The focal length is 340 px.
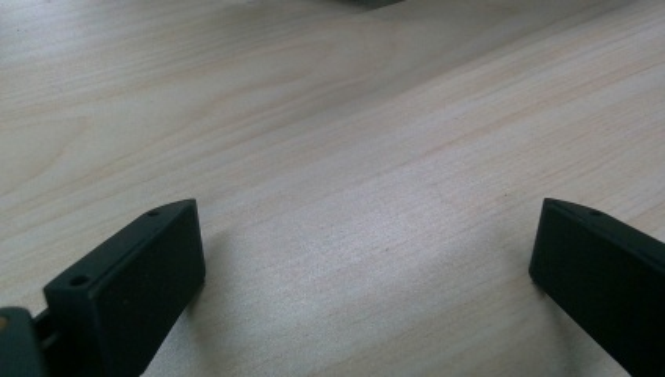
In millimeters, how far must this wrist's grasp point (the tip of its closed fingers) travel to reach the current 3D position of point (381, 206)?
19

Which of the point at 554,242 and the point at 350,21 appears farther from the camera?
the point at 350,21

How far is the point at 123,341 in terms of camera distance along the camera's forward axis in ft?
0.198

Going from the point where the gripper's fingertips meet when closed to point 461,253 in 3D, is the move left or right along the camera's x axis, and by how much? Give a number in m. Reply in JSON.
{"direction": "right", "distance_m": 0.037}

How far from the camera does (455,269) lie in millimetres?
119

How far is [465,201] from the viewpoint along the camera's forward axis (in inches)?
5.18

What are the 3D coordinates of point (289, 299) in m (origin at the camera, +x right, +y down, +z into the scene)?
(-0.015, 0.037, 0.114)

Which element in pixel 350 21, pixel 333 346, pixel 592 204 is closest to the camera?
pixel 333 346

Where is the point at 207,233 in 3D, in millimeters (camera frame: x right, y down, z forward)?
(-46, 16, 124)

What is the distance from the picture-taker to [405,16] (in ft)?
0.599

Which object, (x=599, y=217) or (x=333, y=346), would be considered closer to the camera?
(x=599, y=217)

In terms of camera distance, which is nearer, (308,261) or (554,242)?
(554,242)

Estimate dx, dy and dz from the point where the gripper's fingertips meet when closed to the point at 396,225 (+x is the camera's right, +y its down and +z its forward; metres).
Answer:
(0.014, 0.006, 0.013)

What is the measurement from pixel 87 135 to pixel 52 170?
0.019 metres

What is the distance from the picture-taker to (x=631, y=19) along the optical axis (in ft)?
0.604

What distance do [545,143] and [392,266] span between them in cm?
8.8

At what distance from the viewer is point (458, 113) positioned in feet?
0.497

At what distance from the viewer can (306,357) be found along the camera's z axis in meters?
0.106

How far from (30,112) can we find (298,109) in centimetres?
11.9

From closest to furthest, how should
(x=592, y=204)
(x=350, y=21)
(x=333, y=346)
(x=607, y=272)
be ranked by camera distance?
(x=607, y=272) < (x=333, y=346) < (x=592, y=204) < (x=350, y=21)

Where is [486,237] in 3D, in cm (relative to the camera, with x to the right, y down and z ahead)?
(5.7, 1.8, 12.5)

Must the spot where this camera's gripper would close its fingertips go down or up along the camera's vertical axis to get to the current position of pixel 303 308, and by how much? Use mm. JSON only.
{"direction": "down", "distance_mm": 32}

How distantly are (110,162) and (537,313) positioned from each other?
16.8cm

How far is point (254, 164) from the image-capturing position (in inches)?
5.43

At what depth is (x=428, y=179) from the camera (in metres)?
0.136

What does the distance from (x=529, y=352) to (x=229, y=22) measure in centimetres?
19.5

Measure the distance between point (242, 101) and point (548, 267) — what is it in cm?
13.1
